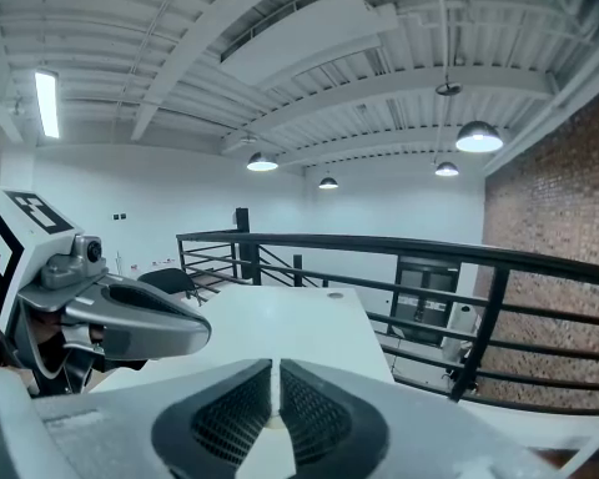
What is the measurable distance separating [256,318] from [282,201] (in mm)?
5419

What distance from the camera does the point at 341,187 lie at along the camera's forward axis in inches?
241.15

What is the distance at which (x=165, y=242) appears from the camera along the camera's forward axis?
121.53 inches

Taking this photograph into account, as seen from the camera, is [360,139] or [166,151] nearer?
[166,151]

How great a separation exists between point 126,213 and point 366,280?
3.735 metres

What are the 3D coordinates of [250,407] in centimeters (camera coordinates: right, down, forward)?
(-2.2, 8.2, 6.9)

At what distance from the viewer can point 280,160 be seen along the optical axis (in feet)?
18.165

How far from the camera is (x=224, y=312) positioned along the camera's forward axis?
1.945 ft

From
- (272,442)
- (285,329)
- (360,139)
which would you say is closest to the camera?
(272,442)

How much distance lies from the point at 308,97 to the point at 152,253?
12.629 ft

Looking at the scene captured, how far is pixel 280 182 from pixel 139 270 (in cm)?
440.7

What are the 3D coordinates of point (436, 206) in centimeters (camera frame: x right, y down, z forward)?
(379.8, -99.6, 481.4)

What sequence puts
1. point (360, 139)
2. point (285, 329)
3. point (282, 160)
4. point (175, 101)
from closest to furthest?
point (285, 329)
point (175, 101)
point (360, 139)
point (282, 160)

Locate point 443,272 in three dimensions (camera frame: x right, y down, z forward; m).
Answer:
(3.974, 0.782, 4.586)

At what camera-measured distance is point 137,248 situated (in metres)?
2.662

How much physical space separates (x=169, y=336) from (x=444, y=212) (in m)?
6.222

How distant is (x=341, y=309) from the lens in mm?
617

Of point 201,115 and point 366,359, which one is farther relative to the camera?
point 201,115

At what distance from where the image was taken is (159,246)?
9.818 ft

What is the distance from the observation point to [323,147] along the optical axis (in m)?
4.826

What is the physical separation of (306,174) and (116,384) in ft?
23.004

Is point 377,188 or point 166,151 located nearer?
point 166,151

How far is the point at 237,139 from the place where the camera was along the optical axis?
3767mm
